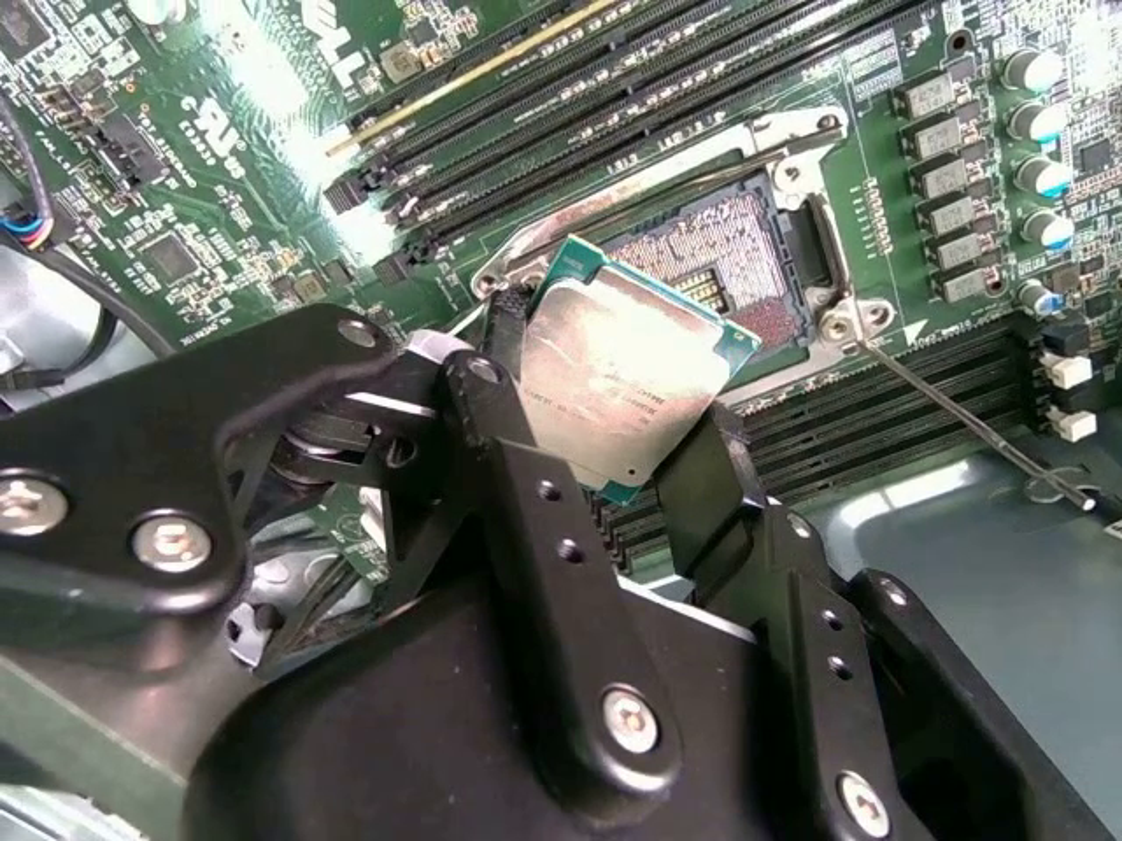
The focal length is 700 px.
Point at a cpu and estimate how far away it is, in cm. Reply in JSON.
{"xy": [617, 372], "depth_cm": 14.6}
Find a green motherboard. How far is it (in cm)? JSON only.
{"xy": [230, 106], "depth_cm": 16.5}
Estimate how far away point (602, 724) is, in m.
0.062
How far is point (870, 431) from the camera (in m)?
0.216
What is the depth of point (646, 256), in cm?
18.3
